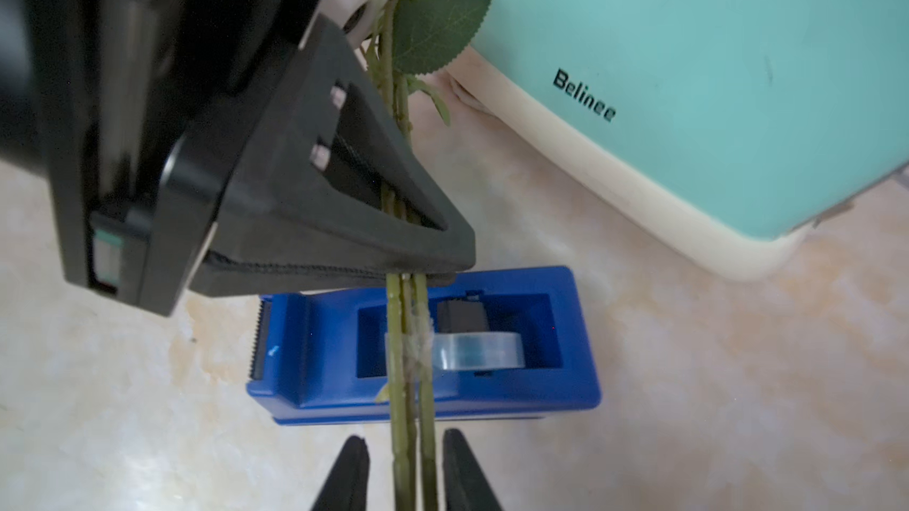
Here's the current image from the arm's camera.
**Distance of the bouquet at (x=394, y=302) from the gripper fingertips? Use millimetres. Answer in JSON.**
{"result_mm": 38}

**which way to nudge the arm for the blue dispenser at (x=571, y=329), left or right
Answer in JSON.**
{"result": "right"}

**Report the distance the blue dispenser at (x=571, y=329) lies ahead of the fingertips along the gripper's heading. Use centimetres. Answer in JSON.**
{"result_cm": 6.5}

